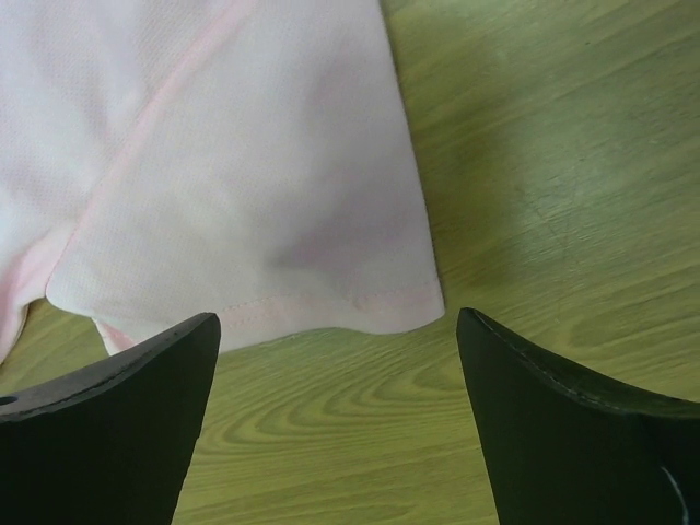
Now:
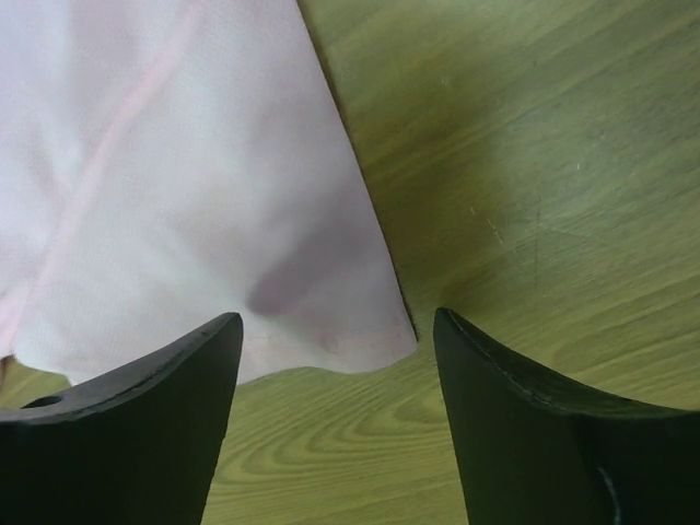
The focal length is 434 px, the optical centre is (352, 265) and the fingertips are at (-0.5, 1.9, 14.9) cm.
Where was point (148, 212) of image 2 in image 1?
[196, 162]
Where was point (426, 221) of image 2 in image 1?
[465, 189]
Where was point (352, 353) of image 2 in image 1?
[383, 314]
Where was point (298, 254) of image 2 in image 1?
[340, 212]
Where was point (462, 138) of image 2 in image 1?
[509, 111]
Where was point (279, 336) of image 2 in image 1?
[311, 294]
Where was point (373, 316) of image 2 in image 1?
[407, 278]
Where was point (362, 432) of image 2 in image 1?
[379, 396]
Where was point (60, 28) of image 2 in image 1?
out of view
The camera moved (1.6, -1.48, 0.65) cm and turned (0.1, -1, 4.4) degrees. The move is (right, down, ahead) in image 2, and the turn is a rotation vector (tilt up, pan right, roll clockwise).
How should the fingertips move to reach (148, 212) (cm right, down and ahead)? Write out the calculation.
Same point in image 1: (196, 162)
Lens distortion: small
Corrected for the turn = (196, 162) rotated by (-0.1, 1, -4.4) degrees = (197, 175)
Disparity in x = 197 - 148 = 49 px
Pixels from centre = 197 - 352 = -155 px
Depth = (focal length * move right - pixels from centre * move ahead) / disparity = (434 * 1.6 - (-155) * 0.65) / 49 = (694.4 - (-100.75)) / 49 = 795.15 / 49 = 16.2 cm
Right of the camera = (x - centre x) * depth / focal length = (148 - 352) * 16.2 / 434 = -7.6 cm
Down from the camera = (y - centre y) * depth / focal length = (212 - 265) * 16.2 / 434 = -2.0 cm
From the fingertips = (right, down, depth) - fingertips = (-7.6, -2.0, 16.2) - (-0.5, 1.9, 14.9) = (-7.1, -3.9, 1.3) cm
Between the fingers? no
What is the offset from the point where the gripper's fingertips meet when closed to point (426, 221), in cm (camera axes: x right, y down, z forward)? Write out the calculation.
Same point in image 1: (465, 189)
Lens distortion: small
Corrected for the turn = (465, 189) rotated by (-0.1, 1, -4.4) degrees = (467, 181)
Disparity in x = 467 - 426 = 41 px
Pixels from centre = 467 - 352 = 115 px
Depth = (focal length * move right - pixels from centre * move ahead) / disparity = (434 * 1.6 - 115 * 0.65) / 41 = (694.4 - 74.75) / 41 = 619.65 / 41 = 15.1 cm
Right of the camera = (x - centre x) * depth / focal length = (426 - 352) * 15.1 / 434 = 2.6 cm
Down from the camera = (y - centre y) * depth / focal length = (221 - 265) * 15.1 / 434 = -1.5 cm
From the fingertips = (right, down, depth) - fingertips = (2.6, -1.5, 15.1) - (-0.5, 1.9, 14.9) = (3.1, -3.4, 0.2) cm
Between the fingers? no
